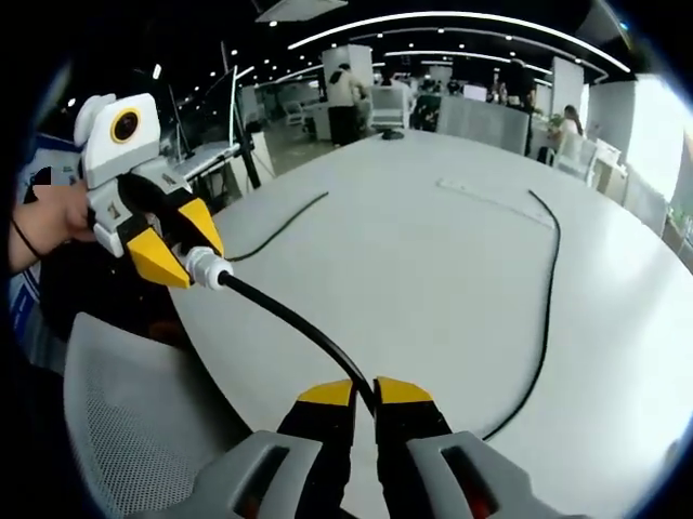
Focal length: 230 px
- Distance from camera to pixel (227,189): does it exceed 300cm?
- no
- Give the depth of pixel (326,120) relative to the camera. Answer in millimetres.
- approx. 3372mm
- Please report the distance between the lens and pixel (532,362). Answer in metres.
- approx. 0.191m
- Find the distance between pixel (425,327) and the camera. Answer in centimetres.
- approx. 25.2cm
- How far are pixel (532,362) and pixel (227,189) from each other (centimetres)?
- approx. 253.2cm
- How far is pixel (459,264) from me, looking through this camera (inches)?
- approx. 12.4in
